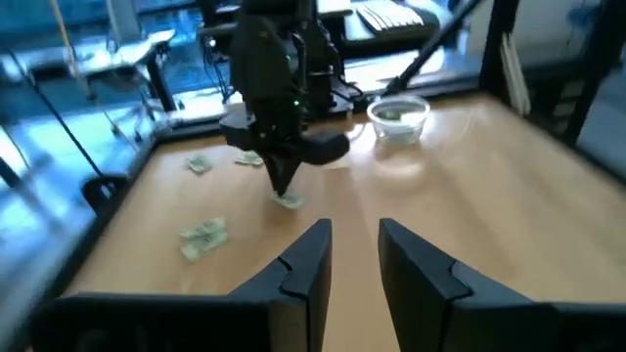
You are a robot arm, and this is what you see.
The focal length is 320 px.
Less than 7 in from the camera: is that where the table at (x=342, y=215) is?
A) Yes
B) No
B)
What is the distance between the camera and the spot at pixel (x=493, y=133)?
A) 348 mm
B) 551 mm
B)
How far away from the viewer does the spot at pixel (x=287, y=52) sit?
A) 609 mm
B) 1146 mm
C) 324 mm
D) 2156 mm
C)
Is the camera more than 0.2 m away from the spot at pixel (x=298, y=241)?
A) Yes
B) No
B)
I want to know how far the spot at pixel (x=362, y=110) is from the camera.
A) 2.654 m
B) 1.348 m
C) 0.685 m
C)
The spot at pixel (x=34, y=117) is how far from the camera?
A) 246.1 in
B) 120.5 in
B)
